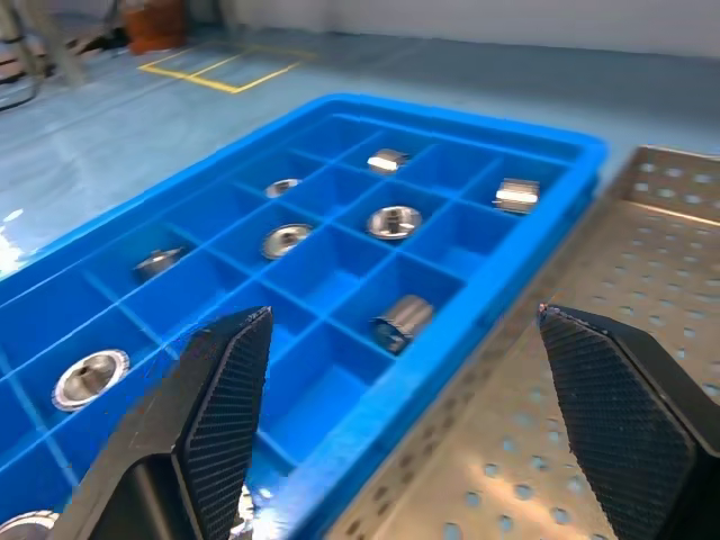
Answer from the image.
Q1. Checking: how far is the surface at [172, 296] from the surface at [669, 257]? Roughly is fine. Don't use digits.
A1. Thirty centimetres

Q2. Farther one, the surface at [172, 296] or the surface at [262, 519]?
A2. The surface at [172, 296]

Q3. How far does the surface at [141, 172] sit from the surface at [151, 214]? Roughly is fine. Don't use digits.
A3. Twenty-three centimetres

